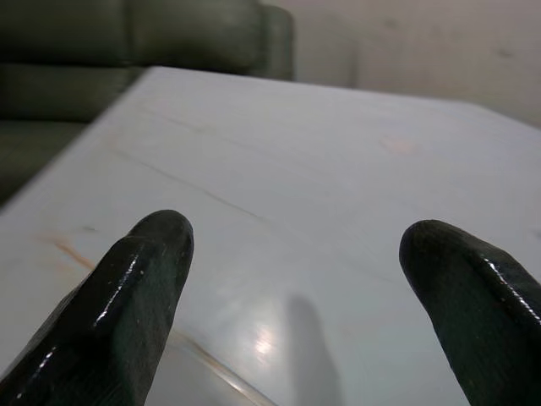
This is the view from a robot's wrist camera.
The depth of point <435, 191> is 348 millimetres.
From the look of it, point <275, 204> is 287 millimetres from the camera.
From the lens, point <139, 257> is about 71 millimetres away.
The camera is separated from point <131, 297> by 63 millimetres.
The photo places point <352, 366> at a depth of 161 millimetres.
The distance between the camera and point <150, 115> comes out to 451 millimetres.
